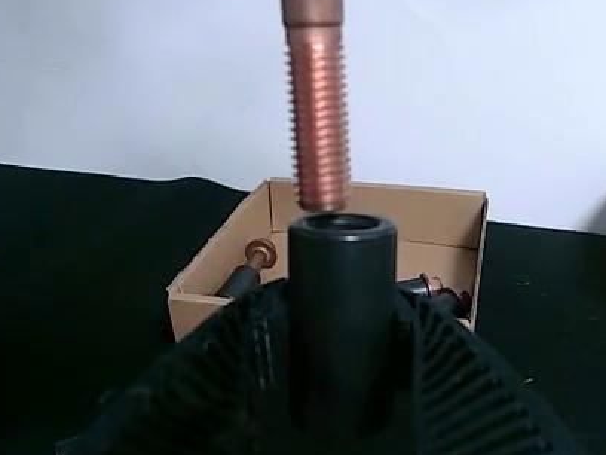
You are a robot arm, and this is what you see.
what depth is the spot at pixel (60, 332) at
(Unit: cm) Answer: 41.4 cm
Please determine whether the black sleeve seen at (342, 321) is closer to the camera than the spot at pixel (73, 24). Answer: Yes
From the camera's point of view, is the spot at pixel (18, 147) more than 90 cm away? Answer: No
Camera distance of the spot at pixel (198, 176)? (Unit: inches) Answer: 21.9 in
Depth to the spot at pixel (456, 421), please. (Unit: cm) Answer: 9.2 cm
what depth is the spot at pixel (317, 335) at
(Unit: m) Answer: 0.114 m
